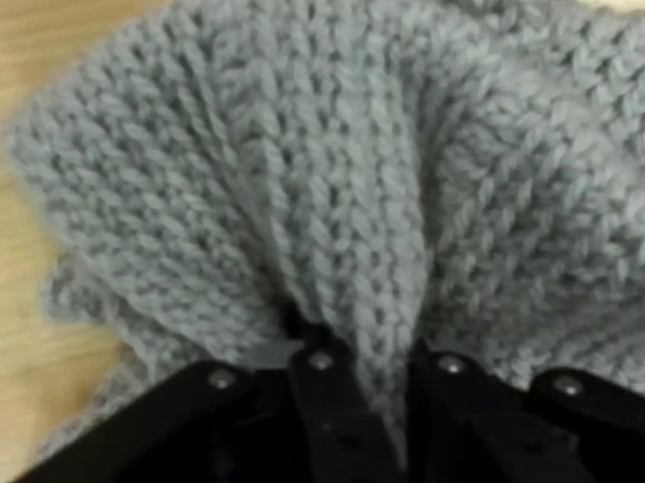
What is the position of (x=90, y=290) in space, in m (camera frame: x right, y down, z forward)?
(-0.053, 0.011, 0.152)

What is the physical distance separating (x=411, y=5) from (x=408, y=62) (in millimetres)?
10

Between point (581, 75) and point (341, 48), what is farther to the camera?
point (581, 75)

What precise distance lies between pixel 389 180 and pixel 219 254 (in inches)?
1.46

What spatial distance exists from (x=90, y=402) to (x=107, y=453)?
8.3cm

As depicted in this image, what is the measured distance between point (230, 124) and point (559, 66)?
6.8 centimetres

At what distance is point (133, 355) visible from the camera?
0.543ft

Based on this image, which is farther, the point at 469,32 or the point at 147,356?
the point at 147,356

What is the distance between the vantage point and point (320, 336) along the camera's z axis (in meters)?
0.141

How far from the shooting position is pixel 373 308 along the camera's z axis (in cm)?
13.3

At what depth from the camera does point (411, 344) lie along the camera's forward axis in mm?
139

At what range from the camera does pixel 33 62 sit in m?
0.146

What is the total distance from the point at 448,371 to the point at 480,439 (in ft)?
0.092

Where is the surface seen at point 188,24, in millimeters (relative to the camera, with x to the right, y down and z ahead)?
(-25, -40, 125)

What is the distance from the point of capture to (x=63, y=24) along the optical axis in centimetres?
14.4

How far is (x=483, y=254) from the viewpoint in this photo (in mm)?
142

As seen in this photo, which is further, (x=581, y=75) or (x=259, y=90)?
(x=581, y=75)

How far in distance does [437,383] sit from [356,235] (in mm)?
30

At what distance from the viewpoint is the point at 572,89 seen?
145mm

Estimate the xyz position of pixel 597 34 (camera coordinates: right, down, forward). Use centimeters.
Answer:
(5.3, -4.1, 14.5)

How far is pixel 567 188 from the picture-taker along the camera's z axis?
133mm
